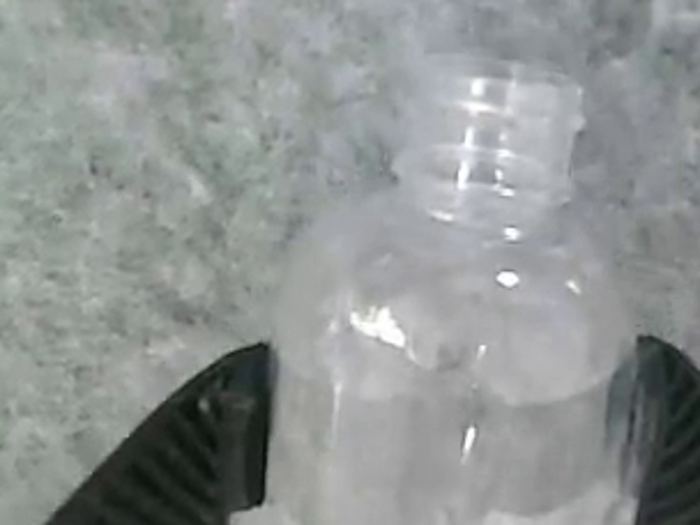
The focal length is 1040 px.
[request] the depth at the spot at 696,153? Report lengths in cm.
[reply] approximately 12.2 centimeters
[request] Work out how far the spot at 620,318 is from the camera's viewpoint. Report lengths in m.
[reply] approximately 0.126 meters
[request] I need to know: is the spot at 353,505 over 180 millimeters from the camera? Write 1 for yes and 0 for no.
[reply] 0
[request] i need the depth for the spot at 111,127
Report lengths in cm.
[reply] approximately 12.8 centimeters
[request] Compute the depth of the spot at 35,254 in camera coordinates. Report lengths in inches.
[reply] approximately 5.4 inches
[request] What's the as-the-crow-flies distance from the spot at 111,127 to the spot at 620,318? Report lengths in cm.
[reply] approximately 6.6 centimeters
